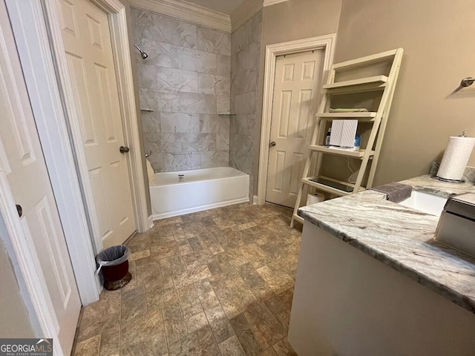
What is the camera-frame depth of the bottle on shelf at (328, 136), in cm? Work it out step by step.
Opposite edges: (329, 127), (327, 145)
True size parallel to the image plane ≈ 17.4 cm
Size in the image = √((329 - 327)² + (145 - 127)²) = 18 px
Focal length ≈ 190 px
Depth = focal length × true size / size in the image = 190 × 17.4 / 18 = 183.7 cm
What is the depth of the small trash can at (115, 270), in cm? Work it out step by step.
Opposite edges: (113, 246), (113, 290)
True size parallel to the image plane ≈ 30.4 cm
Size in the image = 290 - 246 = 44 px
Depth = focal length × true size / size in the image = 190 × 30.4 / 44 = 131.3 cm
